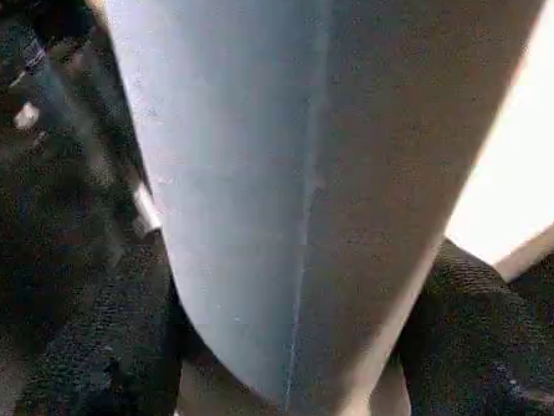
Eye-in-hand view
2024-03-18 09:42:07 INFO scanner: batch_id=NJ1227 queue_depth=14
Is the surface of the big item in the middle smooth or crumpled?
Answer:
Smooth
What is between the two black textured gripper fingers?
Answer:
A large grey, tube-like object
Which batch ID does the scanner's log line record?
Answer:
The log line records batch ID NJ1227.
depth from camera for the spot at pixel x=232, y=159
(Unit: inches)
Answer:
2.1 inches
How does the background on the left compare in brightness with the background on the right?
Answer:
The left is much darker
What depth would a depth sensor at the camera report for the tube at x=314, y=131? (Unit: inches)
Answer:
1.9 inches
